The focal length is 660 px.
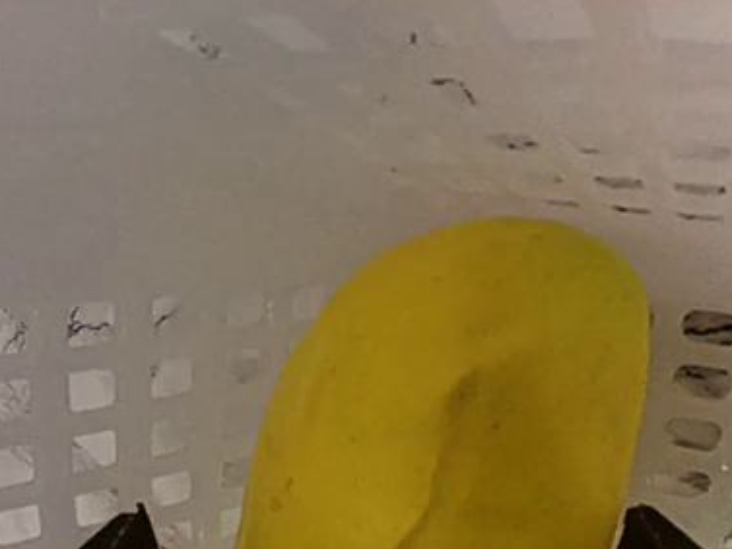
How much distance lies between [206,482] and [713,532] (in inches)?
3.68

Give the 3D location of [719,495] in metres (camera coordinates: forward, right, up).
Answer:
(0.104, 0.064, -0.042)

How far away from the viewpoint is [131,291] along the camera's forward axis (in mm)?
93

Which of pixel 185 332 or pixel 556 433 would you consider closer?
pixel 556 433

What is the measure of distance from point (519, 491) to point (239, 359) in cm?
5.7

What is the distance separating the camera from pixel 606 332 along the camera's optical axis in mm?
81

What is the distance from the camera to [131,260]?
0.297ft

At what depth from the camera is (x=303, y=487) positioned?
3.37 inches

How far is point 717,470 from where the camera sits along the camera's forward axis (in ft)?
0.34

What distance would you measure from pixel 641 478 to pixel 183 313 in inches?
3.42

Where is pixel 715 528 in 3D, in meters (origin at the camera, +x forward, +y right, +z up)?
(0.105, 0.064, -0.049)

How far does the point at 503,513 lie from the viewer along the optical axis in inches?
3.01

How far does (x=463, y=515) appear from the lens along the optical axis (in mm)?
76

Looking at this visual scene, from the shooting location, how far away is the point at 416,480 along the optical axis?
7.8 centimetres

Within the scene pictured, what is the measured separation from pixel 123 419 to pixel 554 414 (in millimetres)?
64

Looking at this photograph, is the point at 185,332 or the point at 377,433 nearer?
the point at 377,433

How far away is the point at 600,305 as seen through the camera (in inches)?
3.19

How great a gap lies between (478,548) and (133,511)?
58 millimetres

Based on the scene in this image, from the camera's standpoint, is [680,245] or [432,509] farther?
[680,245]

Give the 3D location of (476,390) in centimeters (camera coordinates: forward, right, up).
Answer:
(7.8, 1.3, -1.4)

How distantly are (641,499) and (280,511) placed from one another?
6.8 centimetres
